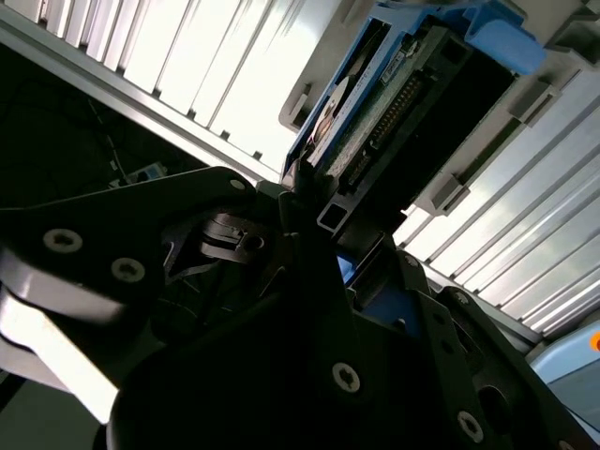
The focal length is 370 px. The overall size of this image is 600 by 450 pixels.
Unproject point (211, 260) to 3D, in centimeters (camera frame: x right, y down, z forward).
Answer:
(-2.6, 1.1, 10.9)

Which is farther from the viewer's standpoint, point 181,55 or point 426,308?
point 181,55

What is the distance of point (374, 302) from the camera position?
0.390ft

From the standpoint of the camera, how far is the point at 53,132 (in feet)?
4.21

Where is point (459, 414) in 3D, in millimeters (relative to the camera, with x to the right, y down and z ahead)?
(31, 36, 70)

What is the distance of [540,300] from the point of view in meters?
0.46

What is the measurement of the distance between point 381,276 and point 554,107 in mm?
334

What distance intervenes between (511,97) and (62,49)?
43.4 centimetres

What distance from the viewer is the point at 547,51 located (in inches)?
12.48

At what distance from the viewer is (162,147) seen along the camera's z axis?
1.28 metres

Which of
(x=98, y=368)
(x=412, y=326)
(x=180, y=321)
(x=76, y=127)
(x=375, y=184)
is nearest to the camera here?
(x=98, y=368)

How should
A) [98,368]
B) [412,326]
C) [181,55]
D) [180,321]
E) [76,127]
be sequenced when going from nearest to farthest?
[98,368] → [412,326] → [181,55] → [76,127] → [180,321]

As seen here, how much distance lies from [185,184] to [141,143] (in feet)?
4.34

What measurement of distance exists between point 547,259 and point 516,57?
0.41m

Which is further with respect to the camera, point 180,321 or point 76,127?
point 180,321

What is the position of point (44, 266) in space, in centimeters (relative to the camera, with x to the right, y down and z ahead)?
(-4.3, 0.7, 6.2)

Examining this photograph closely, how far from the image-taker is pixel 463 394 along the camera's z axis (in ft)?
0.25

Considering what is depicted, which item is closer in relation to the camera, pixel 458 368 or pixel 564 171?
pixel 458 368

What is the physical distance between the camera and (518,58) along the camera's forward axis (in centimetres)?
9.9

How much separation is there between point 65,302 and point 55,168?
1.53 metres

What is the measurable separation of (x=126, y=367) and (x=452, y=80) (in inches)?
4.19

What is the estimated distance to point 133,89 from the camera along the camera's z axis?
37.5cm

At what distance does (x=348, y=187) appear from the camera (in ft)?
0.41
